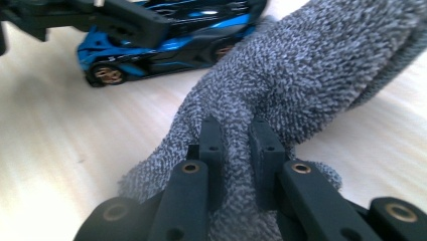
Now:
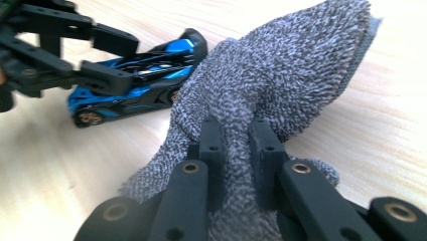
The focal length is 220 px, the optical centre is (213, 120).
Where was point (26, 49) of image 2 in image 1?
out of view
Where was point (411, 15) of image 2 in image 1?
out of view
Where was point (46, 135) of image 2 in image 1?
[45, 95]
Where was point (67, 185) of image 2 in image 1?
[76, 158]
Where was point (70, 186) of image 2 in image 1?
[80, 160]
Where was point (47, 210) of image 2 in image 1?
[52, 188]
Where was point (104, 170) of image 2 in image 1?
[123, 142]
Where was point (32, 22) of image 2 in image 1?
out of view
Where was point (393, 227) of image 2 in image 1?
on the gripper
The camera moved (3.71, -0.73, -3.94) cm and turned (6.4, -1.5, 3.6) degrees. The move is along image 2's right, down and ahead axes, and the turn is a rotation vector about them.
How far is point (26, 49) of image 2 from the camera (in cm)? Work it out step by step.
In image 1: out of view, so can't triangulate
Estimated depth ≈ 15.0 cm
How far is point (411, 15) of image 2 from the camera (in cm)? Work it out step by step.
In image 1: out of view, so can't triangulate
Estimated depth ≈ 20.5 cm
